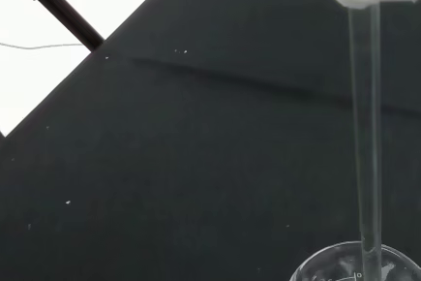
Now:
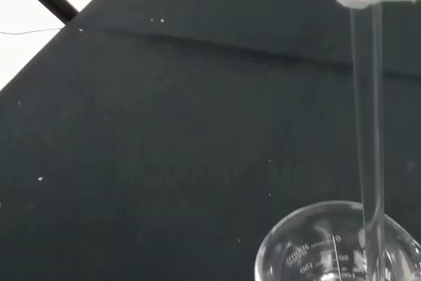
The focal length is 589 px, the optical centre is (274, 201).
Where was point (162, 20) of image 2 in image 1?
[185, 51]
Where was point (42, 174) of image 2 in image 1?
[69, 198]
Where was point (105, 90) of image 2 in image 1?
[131, 118]
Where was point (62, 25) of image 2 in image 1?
[86, 51]
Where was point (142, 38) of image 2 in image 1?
[166, 68]
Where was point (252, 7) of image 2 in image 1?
[272, 41]
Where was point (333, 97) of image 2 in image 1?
[350, 132]
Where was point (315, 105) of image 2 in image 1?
[332, 139]
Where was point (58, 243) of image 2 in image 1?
[84, 266]
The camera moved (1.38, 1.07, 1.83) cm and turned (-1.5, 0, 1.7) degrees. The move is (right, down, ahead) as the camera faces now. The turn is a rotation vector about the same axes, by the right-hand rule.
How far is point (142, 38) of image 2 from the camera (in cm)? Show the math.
In image 1: (166, 68)
Lens distortion: small
With the camera's turn undone = (166, 68) rotated by (1.5, 0, -1.7) degrees = (161, 55)
Parallax in x = 161 − 142 = 19 px
Pixels from centre = 161 − 274 = -113 px
Depth = (focal length × move right − pixels from centre × move ahead) / parallax = (589 × 1.38 − (-113) × 1.83) / 19 = (812.82 − (-206.79)) / 19 = 1019.61 / 19 = 53.7 cm
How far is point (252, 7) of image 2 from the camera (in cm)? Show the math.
In image 1: (272, 41)
Lens distortion: small
With the camera's turn undone = (272, 41) rotated by (1.5, 0, -1.7) degrees = (267, 24)
Parallax in y = 24 − 7 = 17 px
Pixels from centre = 24 − 201 = -177 px
Depth = (focal length × move down − pixels from centre × move ahead) / parallax = (589 × 1.07 − (-177) × 1.83) / 17 = (630.23 − (-323.91)) / 17 = 954.14 / 17 = 56.1 cm
